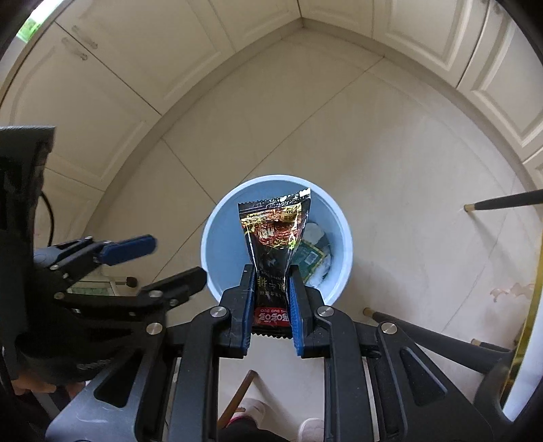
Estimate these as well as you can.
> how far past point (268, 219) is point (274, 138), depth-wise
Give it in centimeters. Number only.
51.9
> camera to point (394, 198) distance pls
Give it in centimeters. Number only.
49.6
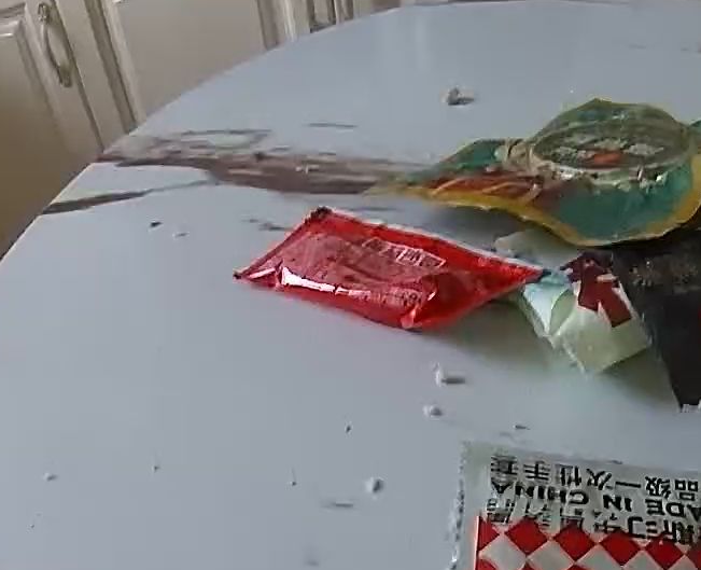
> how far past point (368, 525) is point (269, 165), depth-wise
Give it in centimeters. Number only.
12.1
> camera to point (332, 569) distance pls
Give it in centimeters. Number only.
13.8
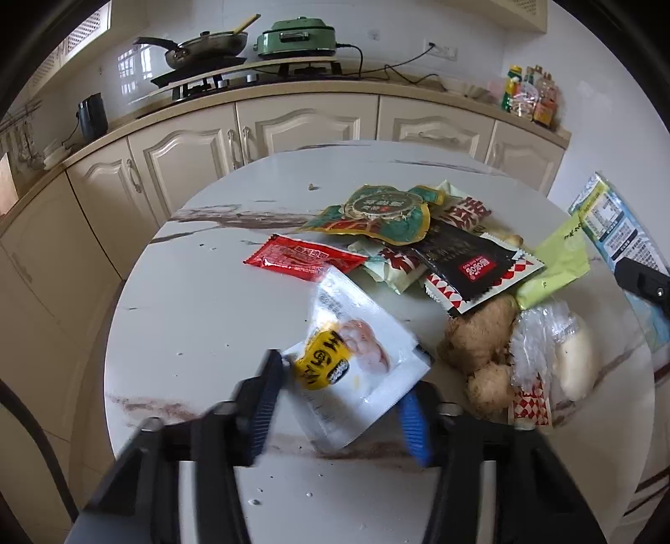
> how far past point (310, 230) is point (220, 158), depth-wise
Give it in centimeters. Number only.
52.2
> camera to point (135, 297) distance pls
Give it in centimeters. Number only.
18.6
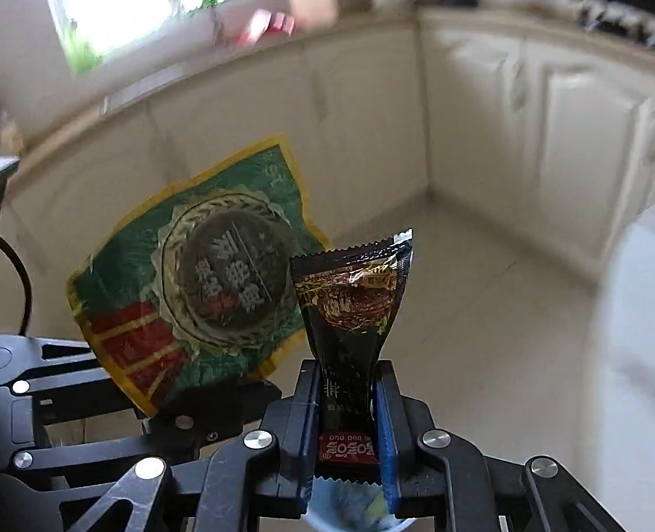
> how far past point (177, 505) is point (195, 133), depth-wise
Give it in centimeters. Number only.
74.2
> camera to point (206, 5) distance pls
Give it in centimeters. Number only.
100.8
